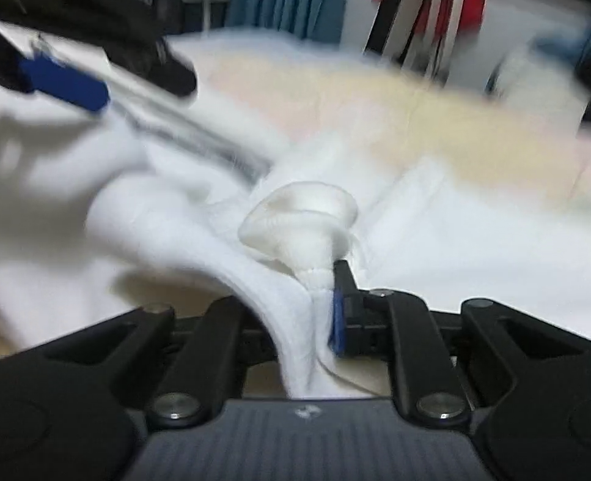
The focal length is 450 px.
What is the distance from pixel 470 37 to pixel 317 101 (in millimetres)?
1344

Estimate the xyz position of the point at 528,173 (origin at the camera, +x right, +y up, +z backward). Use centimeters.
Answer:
(24.2, 6.3, -42.4)

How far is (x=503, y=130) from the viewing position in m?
0.492

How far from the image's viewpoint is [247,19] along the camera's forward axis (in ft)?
6.201

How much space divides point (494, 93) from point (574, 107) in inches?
9.41

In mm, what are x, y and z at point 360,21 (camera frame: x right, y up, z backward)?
(269, 906, -1726)

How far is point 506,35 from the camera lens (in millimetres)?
1433

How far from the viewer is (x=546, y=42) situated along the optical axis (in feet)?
4.034

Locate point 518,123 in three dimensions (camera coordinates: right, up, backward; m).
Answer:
(0.284, 0.142, -0.514)

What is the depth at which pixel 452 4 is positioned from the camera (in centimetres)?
124.4

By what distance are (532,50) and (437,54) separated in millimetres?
340

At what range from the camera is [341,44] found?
1.808 m

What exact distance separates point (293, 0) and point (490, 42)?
859 millimetres

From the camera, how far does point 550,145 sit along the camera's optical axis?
0.476 meters

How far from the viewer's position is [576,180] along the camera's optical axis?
41.9cm

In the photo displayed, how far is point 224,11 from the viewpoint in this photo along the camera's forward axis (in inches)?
75.68
